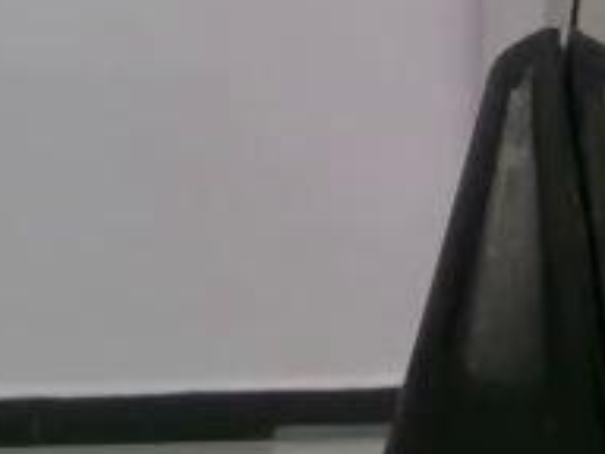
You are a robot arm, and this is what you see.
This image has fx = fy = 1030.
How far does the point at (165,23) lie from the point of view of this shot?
65.4cm.
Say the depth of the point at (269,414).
92.8cm.
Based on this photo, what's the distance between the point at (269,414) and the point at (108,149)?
30.9cm.
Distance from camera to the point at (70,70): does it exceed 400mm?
Yes.
